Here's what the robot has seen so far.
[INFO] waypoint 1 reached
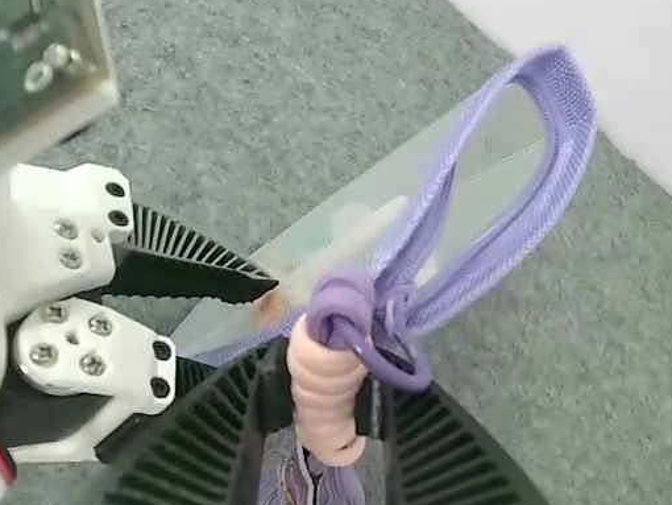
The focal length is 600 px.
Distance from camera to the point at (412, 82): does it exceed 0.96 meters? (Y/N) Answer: N
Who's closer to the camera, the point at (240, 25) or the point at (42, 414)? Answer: the point at (42, 414)
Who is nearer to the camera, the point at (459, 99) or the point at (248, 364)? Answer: the point at (248, 364)
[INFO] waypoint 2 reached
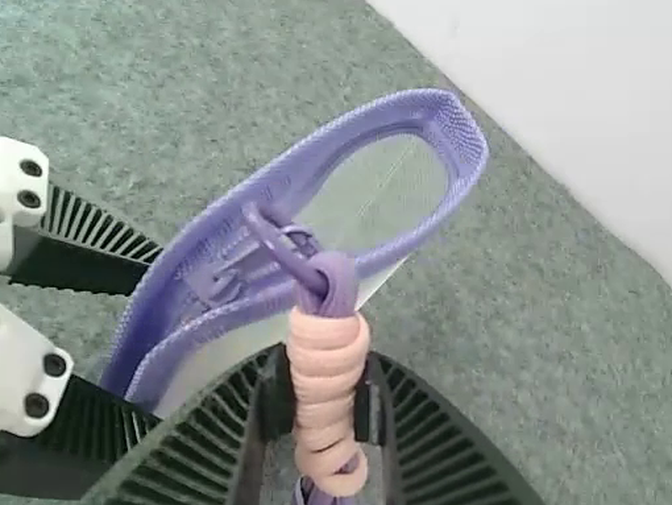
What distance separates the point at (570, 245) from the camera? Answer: approx. 0.480 meters
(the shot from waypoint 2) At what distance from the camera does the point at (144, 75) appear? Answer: approx. 0.414 meters
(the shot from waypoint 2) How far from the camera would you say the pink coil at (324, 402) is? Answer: approx. 0.126 meters
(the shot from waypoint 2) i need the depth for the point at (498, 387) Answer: approx. 0.396 meters
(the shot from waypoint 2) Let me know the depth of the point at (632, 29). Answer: approx. 0.422 meters
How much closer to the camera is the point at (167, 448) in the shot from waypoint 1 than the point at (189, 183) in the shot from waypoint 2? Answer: 0.290 meters
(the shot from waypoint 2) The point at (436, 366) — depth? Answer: approx. 0.389 meters
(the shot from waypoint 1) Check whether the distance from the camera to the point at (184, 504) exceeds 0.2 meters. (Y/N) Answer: N
